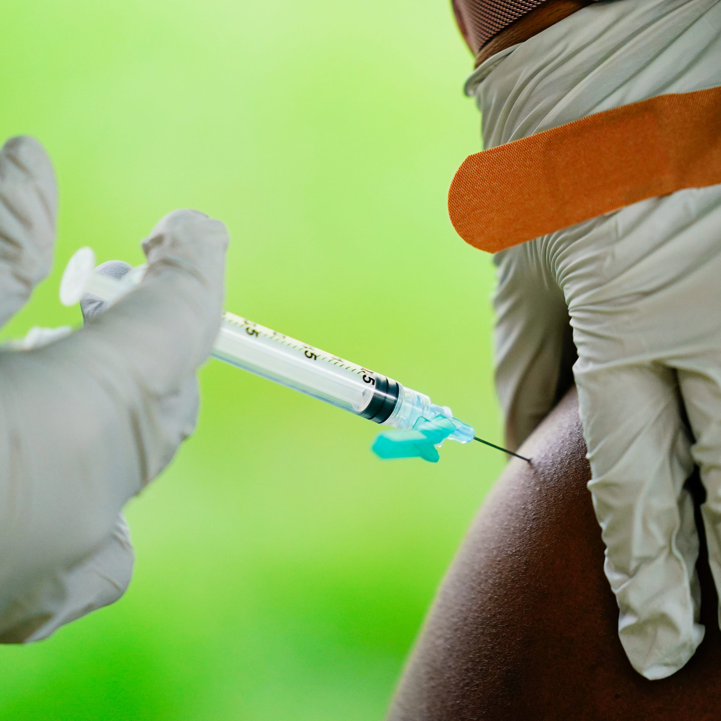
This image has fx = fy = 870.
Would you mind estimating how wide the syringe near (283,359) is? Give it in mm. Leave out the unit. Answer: 11
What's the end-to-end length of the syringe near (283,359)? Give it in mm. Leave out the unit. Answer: 123
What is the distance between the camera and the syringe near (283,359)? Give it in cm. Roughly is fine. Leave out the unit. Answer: 22
